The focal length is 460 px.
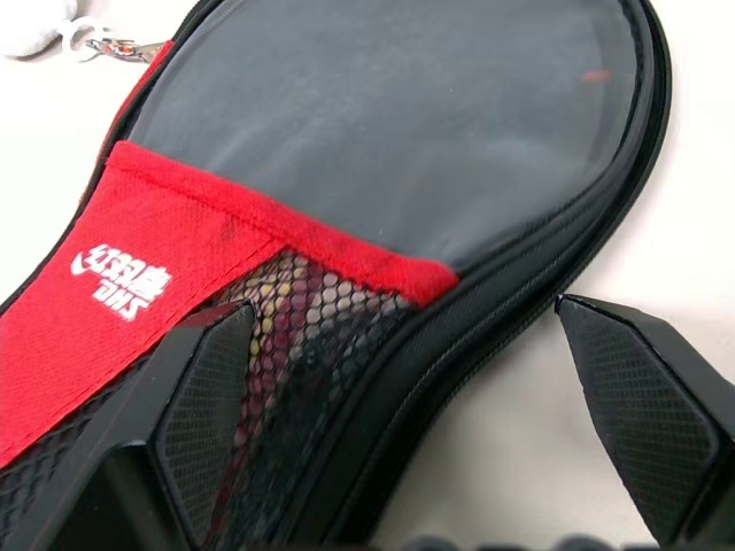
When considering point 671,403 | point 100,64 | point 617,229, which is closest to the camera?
point 671,403

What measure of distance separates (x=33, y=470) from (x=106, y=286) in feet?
0.153

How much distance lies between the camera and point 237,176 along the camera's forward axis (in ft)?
0.445

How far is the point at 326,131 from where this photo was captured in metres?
0.136

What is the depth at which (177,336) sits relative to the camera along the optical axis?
75mm

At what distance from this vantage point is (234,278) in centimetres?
11.3

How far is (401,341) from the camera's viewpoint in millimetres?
94

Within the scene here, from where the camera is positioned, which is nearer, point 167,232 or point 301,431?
point 301,431

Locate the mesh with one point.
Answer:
(310, 334)

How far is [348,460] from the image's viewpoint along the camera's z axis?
9.0cm

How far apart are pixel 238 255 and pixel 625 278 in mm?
98

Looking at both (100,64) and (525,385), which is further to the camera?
(100,64)

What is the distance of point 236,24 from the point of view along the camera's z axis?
174 millimetres

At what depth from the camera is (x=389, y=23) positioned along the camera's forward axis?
156mm

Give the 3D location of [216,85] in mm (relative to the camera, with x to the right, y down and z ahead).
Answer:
(-51, -67, 159)

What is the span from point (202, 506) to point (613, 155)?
122mm

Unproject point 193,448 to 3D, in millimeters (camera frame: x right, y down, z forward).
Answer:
(-25, 25, 67)

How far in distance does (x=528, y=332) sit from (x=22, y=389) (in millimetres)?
129
